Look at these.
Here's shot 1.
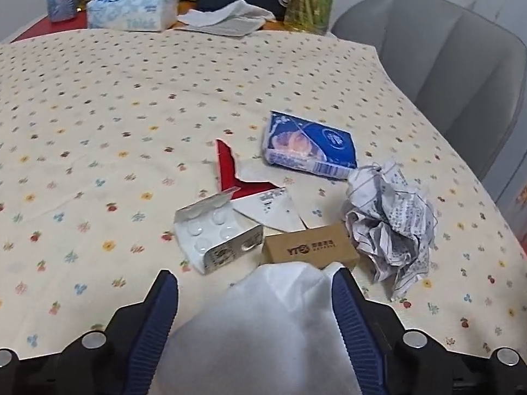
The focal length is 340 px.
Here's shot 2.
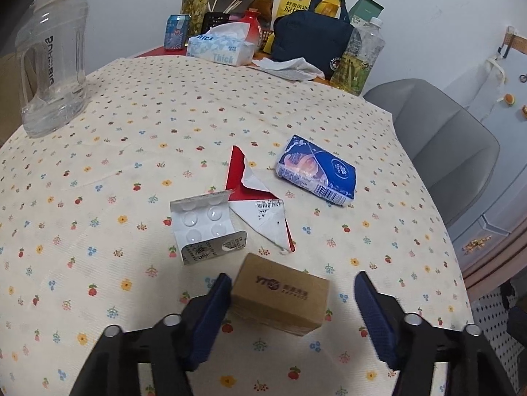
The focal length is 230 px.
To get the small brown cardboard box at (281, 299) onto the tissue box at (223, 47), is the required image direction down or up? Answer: up
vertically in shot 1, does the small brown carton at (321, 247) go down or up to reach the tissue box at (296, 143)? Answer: up
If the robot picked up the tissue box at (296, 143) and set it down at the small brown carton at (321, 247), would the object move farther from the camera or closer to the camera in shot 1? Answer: closer
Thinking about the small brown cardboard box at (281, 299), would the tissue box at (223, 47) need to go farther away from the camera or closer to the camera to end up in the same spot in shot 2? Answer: closer
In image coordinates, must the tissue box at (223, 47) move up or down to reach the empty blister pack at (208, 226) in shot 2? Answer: down
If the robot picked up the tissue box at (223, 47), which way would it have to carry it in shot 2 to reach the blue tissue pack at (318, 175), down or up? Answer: down
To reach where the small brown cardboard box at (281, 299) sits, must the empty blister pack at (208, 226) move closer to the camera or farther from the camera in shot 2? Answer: closer
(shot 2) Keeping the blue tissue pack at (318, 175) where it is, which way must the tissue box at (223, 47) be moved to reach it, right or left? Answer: right
